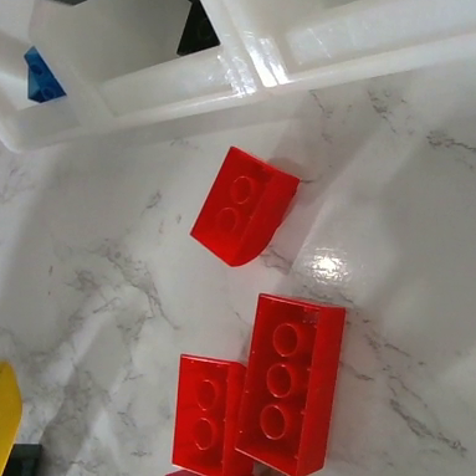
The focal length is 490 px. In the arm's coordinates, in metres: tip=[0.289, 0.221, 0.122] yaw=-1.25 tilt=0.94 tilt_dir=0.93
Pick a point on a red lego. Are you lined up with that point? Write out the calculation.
Red lego: at (247, 203)
Where the gripper would land if lowered straight down: (448, 370)
Offset right in the image: about -0.073 m
Offset up in the image: about 0.071 m
Image right, in the arm's axes = (cos(yaw), sin(yaw)) = (cos(-1.25), sin(-1.25)) = (0.315, -0.949)
Image up, in the arm's axes = (-sin(yaw), cos(yaw)) = (0.949, 0.315)
Move = offset right * image right + offset up * image up = -0.073 * (0.315, -0.949) + 0.071 * (0.949, 0.315) = (0.044, 0.092) m
New position = tip + move = (0.289, 0.221) + (0.044, 0.092) = (0.333, 0.313) m
Distance to move = sqrt(0.044^2 + 0.092^2) = 0.102 m
Lined up (within 0.02 m)? 0.102 >= 0.02, so no
